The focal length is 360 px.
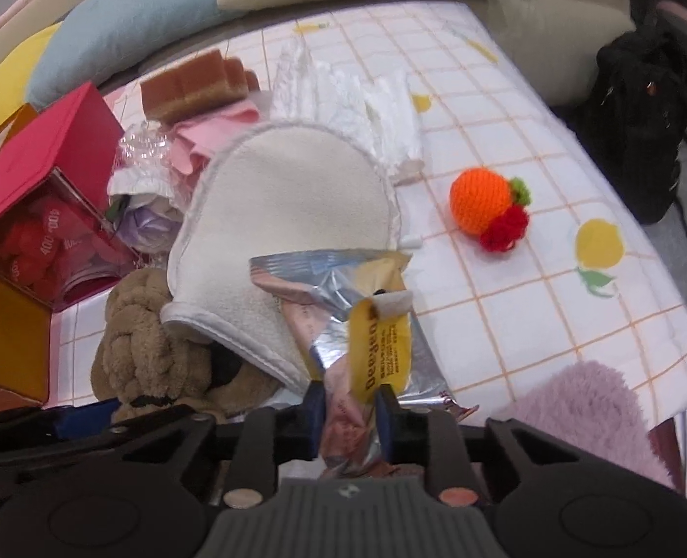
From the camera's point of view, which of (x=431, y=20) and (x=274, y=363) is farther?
(x=431, y=20)

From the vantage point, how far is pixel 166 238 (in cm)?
21.9

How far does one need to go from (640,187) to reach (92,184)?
2.851 feet

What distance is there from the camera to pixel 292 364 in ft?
0.55

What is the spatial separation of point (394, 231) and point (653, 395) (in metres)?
0.20

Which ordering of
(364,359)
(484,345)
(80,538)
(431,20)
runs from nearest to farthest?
1. (80,538)
2. (364,359)
3. (484,345)
4. (431,20)

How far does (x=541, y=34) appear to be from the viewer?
49.2cm

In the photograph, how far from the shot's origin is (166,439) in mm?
73

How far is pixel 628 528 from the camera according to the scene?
0.04m

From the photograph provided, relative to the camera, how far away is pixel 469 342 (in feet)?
0.64

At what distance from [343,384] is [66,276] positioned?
0.24m

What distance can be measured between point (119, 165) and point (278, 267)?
0.17m

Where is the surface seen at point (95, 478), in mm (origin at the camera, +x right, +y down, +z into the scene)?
(-49, 37, 51)

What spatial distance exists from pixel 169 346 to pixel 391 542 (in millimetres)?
154

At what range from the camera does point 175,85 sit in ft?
0.68

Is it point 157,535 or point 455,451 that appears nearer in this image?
point 157,535

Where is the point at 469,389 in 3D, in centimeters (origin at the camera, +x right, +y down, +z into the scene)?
(6.8, 5.9, 18.2)

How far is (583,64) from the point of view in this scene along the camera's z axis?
53.0 centimetres

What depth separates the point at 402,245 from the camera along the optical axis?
0.23 metres

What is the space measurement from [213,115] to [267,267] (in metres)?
0.15

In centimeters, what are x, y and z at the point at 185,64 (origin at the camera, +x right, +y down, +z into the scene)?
(-10.7, -14.8, 20.2)

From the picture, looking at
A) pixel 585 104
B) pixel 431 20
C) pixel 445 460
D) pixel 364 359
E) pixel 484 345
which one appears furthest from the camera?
pixel 585 104
